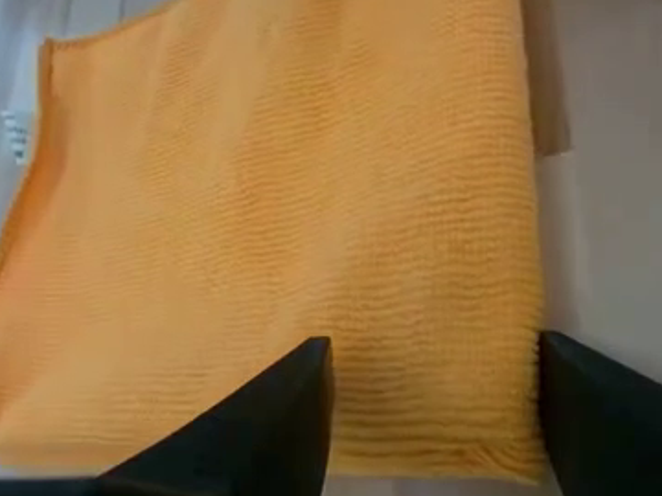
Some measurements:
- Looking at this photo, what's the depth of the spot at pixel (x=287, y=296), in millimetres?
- 138 mm
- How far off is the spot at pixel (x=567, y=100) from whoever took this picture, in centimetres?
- 11.2 cm
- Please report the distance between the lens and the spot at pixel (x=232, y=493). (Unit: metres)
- 0.057 m
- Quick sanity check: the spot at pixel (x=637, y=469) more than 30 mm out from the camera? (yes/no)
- yes
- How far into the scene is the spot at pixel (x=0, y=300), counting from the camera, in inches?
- 8.7 in
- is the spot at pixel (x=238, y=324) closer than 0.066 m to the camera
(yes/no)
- no
